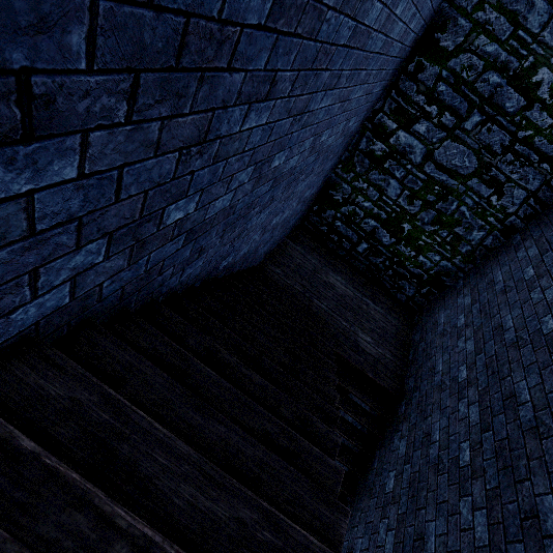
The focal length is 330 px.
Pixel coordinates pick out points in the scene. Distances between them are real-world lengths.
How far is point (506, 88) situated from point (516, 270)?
10.8 ft

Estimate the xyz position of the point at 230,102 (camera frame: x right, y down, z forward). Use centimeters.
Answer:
(-23, -91, 180)

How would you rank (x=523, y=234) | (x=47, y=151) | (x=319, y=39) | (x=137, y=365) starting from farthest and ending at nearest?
(x=523, y=234), (x=319, y=39), (x=137, y=365), (x=47, y=151)

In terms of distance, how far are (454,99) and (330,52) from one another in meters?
4.98

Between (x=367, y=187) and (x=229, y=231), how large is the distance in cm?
528

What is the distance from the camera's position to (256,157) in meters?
2.70

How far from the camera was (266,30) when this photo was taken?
5.43 feet

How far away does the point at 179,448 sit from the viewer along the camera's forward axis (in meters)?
1.58

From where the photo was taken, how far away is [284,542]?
1.50 metres

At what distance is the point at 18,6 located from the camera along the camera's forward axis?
2.55 feet

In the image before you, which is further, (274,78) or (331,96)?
(331,96)

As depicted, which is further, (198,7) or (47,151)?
(198,7)

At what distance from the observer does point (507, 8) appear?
5372 mm

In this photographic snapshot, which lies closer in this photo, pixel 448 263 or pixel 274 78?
pixel 274 78

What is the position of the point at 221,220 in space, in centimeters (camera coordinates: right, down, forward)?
(-47, -49, 296)

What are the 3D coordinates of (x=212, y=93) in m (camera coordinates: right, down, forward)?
(-0.29, -0.85, 1.61)

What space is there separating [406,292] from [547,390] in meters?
5.00

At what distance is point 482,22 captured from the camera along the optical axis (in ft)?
18.3

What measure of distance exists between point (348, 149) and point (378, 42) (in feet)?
12.7

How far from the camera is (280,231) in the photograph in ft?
22.1

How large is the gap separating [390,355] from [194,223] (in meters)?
6.04

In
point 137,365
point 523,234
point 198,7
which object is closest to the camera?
point 198,7

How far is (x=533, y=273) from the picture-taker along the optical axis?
5350mm
